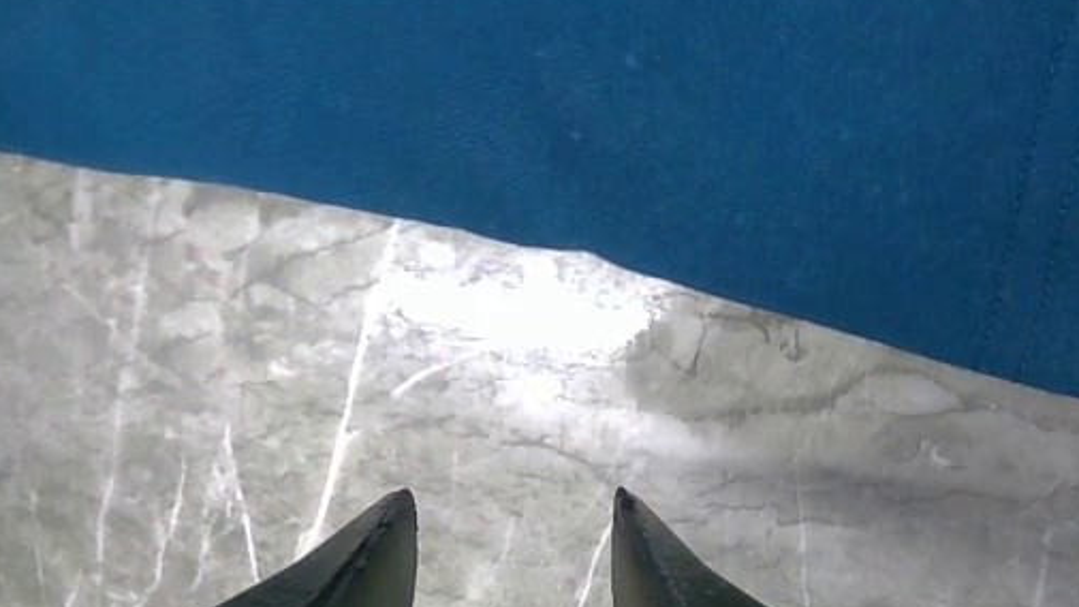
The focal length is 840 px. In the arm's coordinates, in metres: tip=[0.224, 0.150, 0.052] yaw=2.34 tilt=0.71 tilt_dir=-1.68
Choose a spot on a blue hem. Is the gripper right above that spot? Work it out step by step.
Blue hem: pixel (545, 95)
Where the gripper would land: (613, 434)
Error right in the picture ≈ -0.015 m
Error up in the picture ≈ 0.070 m
Picture right, in the arm's axes = (cos(yaw), sin(yaw)) = (cos(2.34), sin(2.34)) = (-0.696, 0.718)
Picture up, in the arm's axes = (-sin(yaw), cos(yaw)) = (-0.718, -0.696)
Move = error right × picture right + error up × picture up = -0.015 × (-0.696, 0.718) + 0.070 × (-0.718, -0.696) = (-0.040, -0.059) m
Goal = tip + move = (0.224, 0.150) + (-0.040, -0.059) = (0.184, 0.091) m
Length of the move = √((-0.040)² + (-0.059)²) = 0.071 m
Lined up (within 0.02 m)? 0.071 ≥ 0.02, so no
